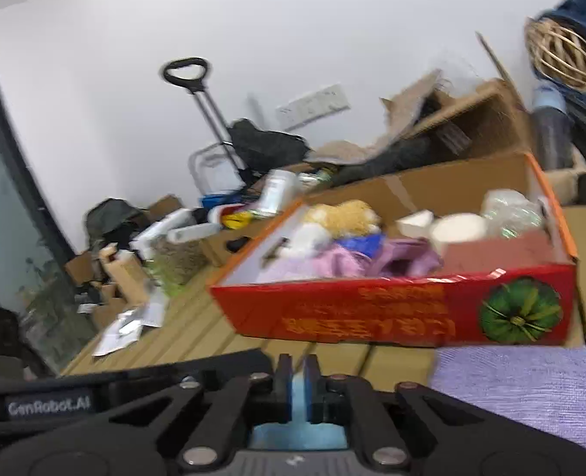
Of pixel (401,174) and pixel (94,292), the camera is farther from pixel (94,292).
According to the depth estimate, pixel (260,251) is 15.4 inches from the camera.
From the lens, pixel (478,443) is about 1.9 inches away.
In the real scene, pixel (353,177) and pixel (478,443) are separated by 18.5 inches, point to point.
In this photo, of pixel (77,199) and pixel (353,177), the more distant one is pixel (77,199).
